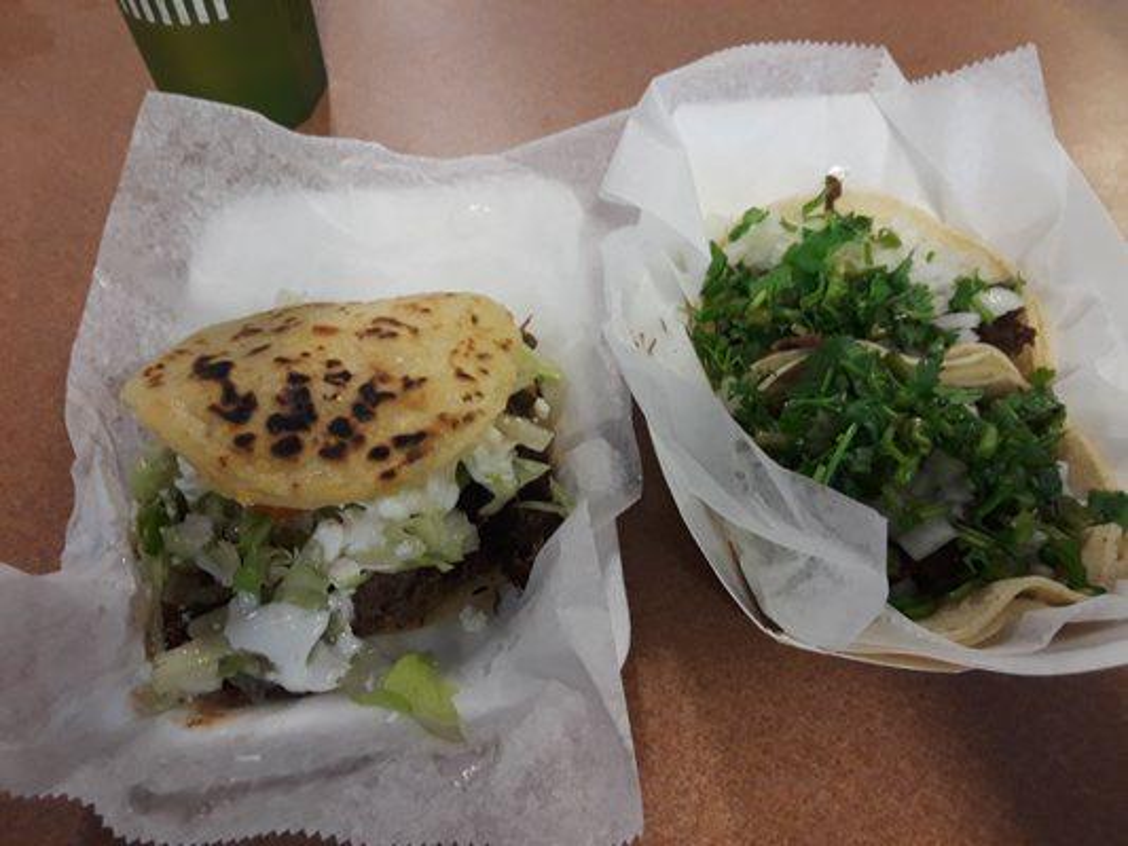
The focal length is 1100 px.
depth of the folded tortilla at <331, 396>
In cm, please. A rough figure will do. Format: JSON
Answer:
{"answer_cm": 31}
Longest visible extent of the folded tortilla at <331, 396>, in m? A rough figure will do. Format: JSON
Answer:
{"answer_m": 0.11}
